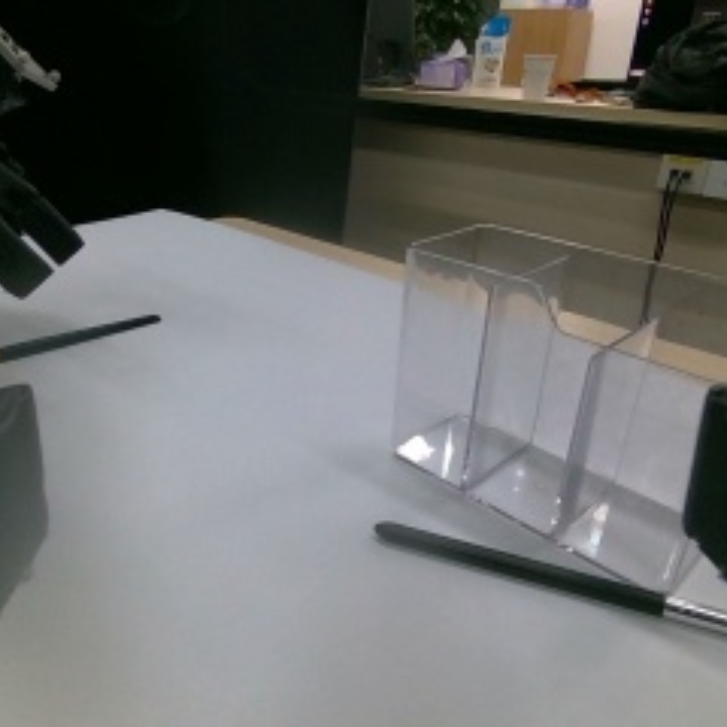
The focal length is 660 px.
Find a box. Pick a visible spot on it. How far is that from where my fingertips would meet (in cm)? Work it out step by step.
Where the fingertips would meet: at (353, 400), depth ~ 11.2 cm
Box: at (574, 340), depth ~ 22.3 cm
Forward = object depth - fingertip depth = 22.3 - 11.2 = 11.1 cm
Right of the fingertips ~ 8.3 cm
Down from the fingertips ~ -1.4 cm
Distance = sqrt(forward**2 + right**2 + down**2) = sqrt(11.1**2 + 8.3**2 + (-1.4)**2) = 13.9 cm
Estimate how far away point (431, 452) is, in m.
0.289
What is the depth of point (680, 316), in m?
0.250
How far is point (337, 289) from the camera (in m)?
0.520
